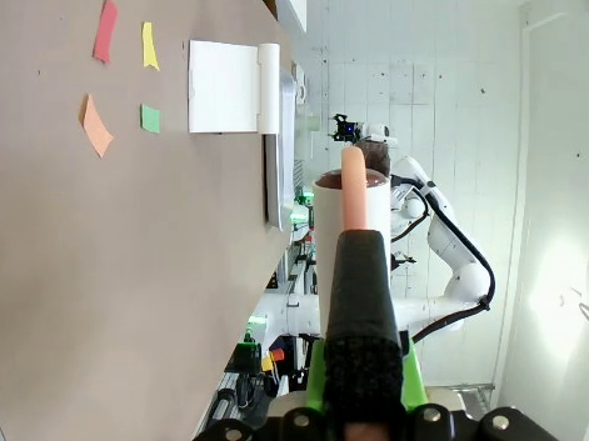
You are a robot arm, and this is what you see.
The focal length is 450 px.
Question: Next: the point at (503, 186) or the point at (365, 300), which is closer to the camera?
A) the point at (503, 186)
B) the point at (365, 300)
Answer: B

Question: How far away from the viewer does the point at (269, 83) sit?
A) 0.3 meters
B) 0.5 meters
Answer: B

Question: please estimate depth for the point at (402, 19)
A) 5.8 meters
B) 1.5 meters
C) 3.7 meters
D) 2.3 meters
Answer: C

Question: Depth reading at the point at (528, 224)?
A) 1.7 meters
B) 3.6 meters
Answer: B

